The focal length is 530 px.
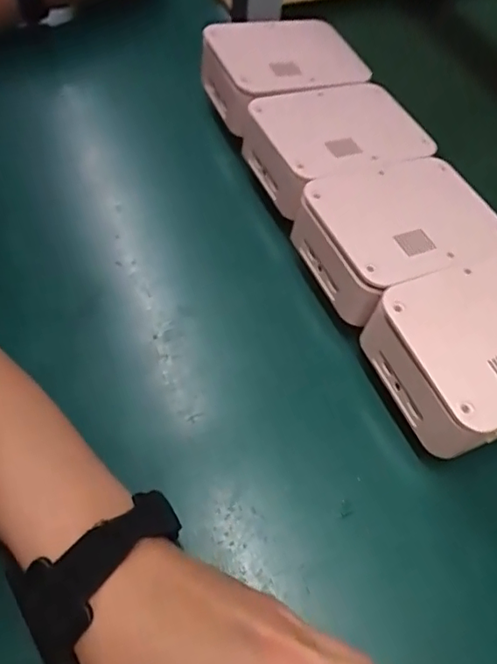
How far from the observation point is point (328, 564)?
30.1cm

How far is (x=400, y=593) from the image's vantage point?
0.292 metres

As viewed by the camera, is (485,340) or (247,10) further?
(247,10)

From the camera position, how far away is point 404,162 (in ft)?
1.281

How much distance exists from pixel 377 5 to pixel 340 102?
0.272m

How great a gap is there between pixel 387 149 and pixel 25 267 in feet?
1.638

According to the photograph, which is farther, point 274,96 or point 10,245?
point 10,245

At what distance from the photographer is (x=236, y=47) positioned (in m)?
0.450

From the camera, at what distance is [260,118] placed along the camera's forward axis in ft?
1.327

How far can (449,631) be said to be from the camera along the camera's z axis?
283 mm

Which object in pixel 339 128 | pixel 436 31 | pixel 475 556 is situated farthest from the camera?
pixel 436 31

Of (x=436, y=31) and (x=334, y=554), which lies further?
(x=436, y=31)

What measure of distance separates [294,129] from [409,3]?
36.2cm

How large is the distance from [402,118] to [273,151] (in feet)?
0.357

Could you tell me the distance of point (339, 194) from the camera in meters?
0.364

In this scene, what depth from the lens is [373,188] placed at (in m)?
0.370

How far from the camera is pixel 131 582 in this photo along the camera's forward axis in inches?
8.54

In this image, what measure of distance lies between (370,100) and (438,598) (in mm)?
360

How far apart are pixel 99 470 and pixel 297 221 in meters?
0.219

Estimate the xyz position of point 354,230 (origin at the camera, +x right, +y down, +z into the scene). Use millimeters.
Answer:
(68, -64, 340)

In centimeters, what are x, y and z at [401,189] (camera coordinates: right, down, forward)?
(10.7, -10.0, 37.3)

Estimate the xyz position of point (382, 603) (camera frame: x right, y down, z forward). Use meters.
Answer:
(0.073, 0.148, 0.290)

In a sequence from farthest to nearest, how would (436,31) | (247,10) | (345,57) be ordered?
(436,31) > (247,10) > (345,57)
